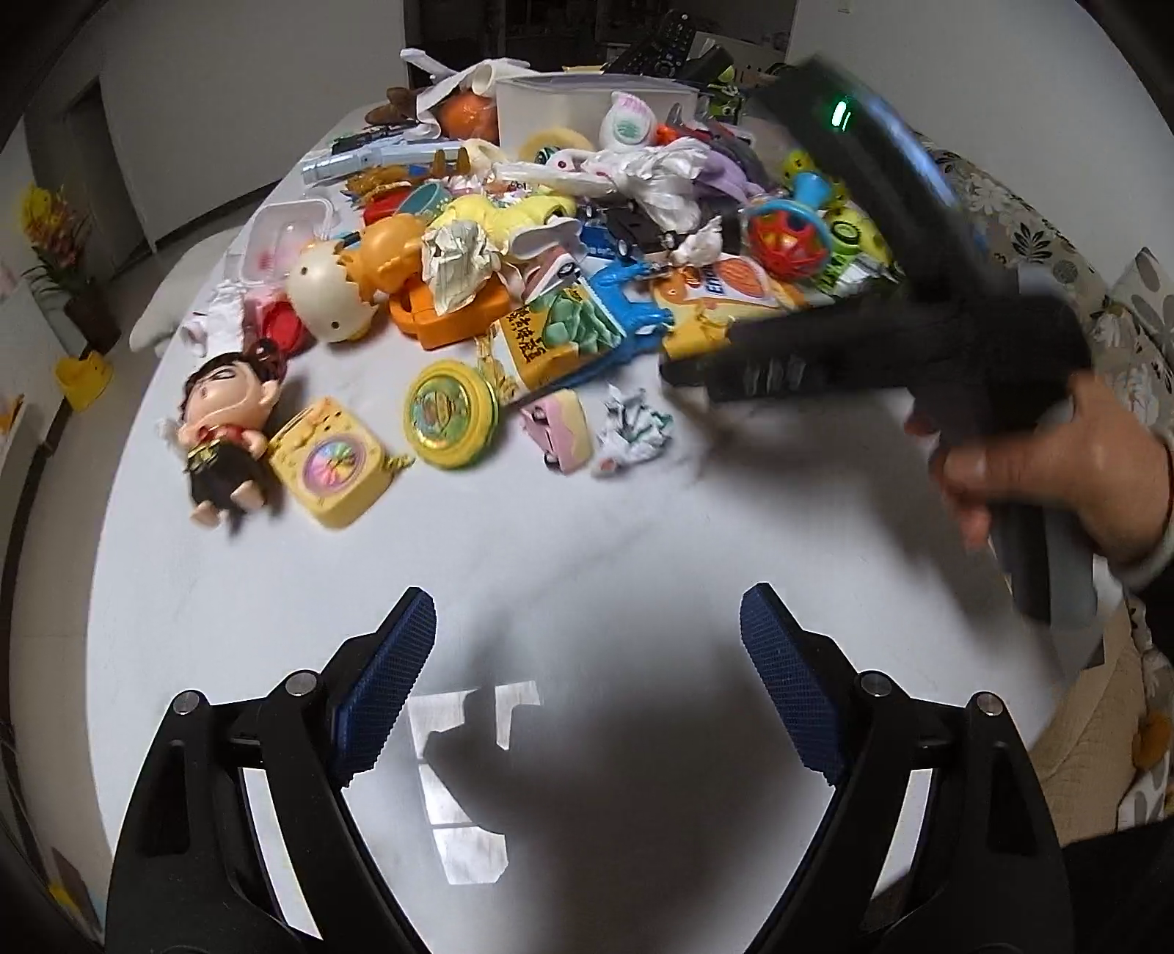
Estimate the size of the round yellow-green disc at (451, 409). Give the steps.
Real span ≈ 4.8 cm
Opposite edges: (435, 468), (465, 363)
Span in pixels = √((465 - 435)² + (468 - 363)²) = 109 px
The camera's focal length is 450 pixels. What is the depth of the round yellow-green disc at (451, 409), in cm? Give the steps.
Distance = focal length × real span / span in pixels = 450 × 4.8 / 109 = 19.8 cm
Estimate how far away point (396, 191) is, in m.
0.307
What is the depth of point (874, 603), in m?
0.170
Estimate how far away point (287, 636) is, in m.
0.150
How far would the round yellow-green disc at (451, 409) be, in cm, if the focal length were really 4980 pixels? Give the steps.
Distance = focal length × real span / span in pixels = 4980 × 4.8 / 109 = 219.3 cm
